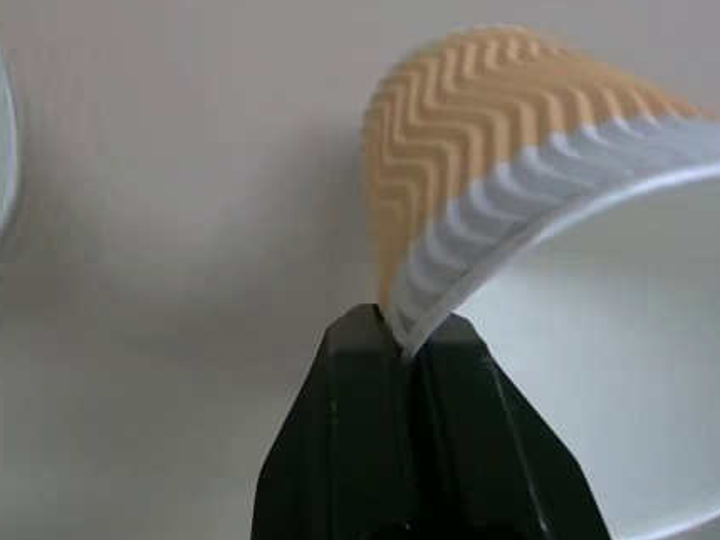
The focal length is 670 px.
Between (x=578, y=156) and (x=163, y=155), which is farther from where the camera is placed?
(x=163, y=155)

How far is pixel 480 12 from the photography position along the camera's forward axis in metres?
0.223

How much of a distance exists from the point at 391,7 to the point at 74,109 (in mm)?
103

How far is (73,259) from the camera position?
0.209 meters

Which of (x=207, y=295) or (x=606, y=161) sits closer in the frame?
(x=606, y=161)

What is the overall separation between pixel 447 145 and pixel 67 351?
0.185 metres

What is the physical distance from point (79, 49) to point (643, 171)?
0.161 m

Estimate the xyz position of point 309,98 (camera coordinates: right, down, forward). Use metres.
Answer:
(-0.016, -0.057, 0.216)

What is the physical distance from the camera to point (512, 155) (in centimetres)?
7.6

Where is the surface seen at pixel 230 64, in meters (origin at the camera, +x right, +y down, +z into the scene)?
(-0.040, -0.063, 0.199)

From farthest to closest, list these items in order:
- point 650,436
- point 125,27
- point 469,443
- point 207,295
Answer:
point 207,295, point 125,27, point 650,436, point 469,443

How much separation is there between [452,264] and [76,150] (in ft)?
0.501

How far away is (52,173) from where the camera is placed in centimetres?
19.1

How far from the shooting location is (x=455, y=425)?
6.9cm

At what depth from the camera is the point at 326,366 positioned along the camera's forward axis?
75mm

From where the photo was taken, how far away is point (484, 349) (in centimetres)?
7.7

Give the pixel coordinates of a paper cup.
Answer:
(578, 254)

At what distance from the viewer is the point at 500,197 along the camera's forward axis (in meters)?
0.075
